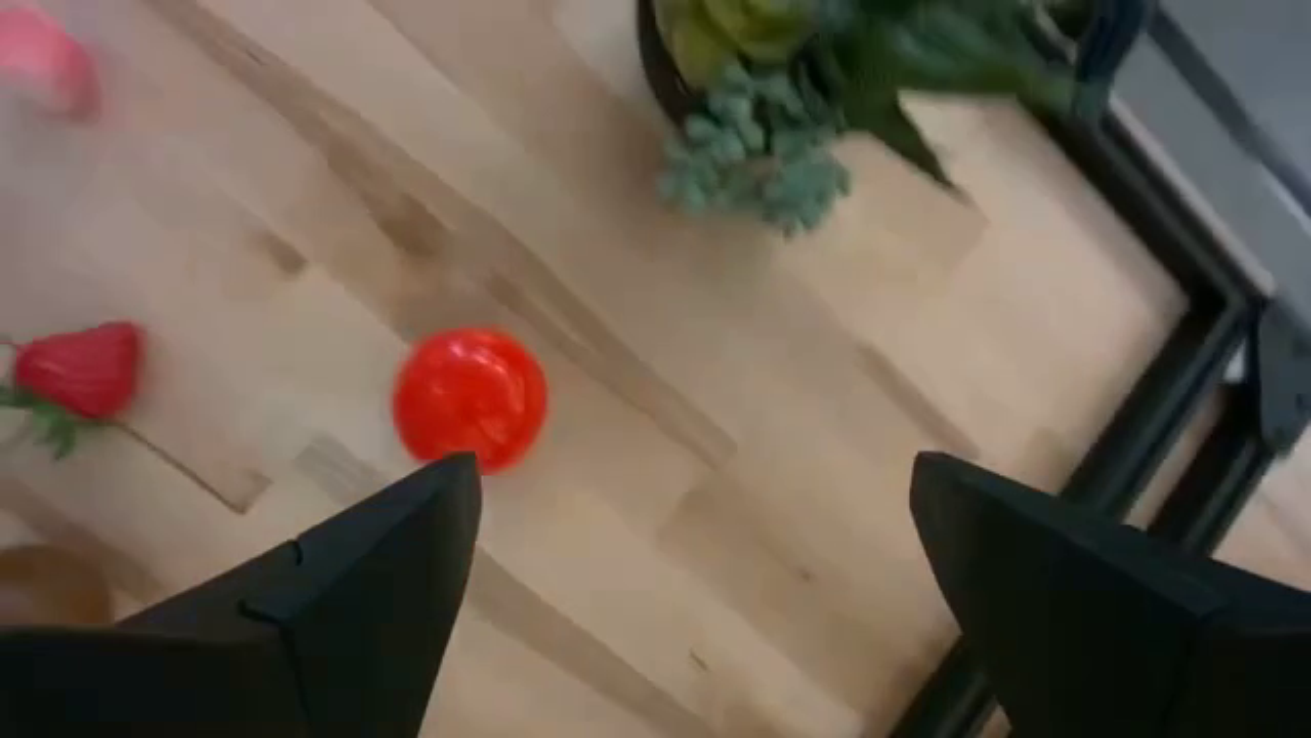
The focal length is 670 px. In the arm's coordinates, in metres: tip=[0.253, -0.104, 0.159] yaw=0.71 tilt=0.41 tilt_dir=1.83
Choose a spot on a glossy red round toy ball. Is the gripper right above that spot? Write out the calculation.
Glossy red round toy ball: at (472, 382)
Going straight down, the gripper lands at: (601, 417)
Gap right in the image ≈ -0.049 m
Gap up in the image ≈ 0.014 m
Image right, in the arm's axes = (cos(yaw), sin(yaw)) = (cos(0.71), sin(0.71)) = (0.758, 0.652)
Image up, in the arm's axes = (-sin(yaw), cos(yaw)) = (-0.652, 0.758)
Move = gap right × image right + gap up × image up = -0.049 × (0.758, 0.652) + 0.014 × (-0.652, 0.758) = (-0.046, -0.021) m
Target = tip + move = (0.253, -0.104) + (-0.046, -0.021) = (0.207, -0.125) m
Distance to move = √((-0.046)² + (-0.021)²) = 0.051 m
Lined up (within 0.02 m)? 0.051 ≥ 0.02, so no
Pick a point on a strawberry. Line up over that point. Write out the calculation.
Strawberry: at (74, 367)
Going straight down, the gripper lands at: (601, 417)
Gap right in the image ≈ -0.174 m
Gap up in the image ≈ 0.018 m
Image right, in the arm's axes = (cos(yaw), sin(yaw)) = (cos(0.71), sin(0.71)) = (0.758, 0.652)
Image up, in the arm's axes = (-sin(yaw), cos(yaw)) = (-0.652, 0.758)
Move = gap right × image right + gap up × image up = -0.174 × (0.758, 0.652) + 0.018 × (-0.652, 0.758) = (-0.144, -0.100) m
Target = tip + move = (0.253, -0.104) + (-0.144, -0.100) = (0.109, -0.204) m
Distance to move = √((-0.144)² + (-0.100)²) = 0.175 m
Lined up to begin with (within 0.02 m)? 0.175 ≥ 0.02, so no
